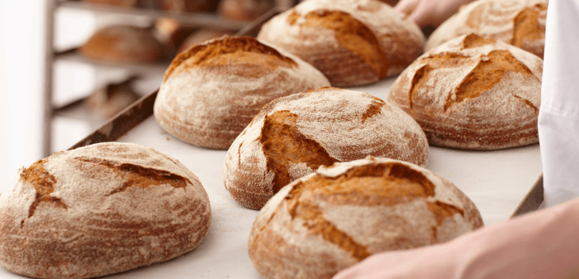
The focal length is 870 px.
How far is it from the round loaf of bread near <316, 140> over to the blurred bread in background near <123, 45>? 1.30 meters.
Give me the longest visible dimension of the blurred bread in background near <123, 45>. 0.20 meters.
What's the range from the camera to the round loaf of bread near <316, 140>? 1.01 meters.
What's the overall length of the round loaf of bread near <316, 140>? 0.23 meters.
